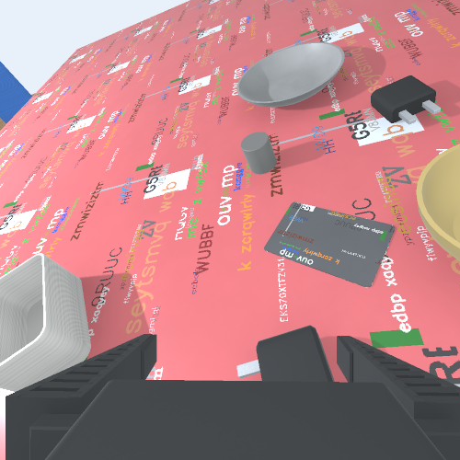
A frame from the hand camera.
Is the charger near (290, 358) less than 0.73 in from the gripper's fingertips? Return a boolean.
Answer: false
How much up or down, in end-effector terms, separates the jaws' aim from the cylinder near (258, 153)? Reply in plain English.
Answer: In the gripper frame, the cylinder near (258, 153)'s up/down displacement from the approach line is 4.8 in up.
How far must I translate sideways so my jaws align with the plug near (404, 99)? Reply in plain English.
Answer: Taken left-right from the claw, the plug near (404, 99) is located 5.7 in right.
